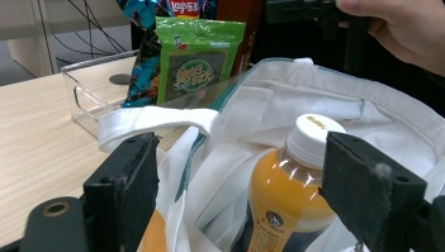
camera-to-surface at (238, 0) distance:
37 cm
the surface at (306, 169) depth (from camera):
16 cm
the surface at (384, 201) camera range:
7 cm
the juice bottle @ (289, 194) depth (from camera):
16 cm
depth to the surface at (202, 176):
33 cm
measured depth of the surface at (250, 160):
36 cm
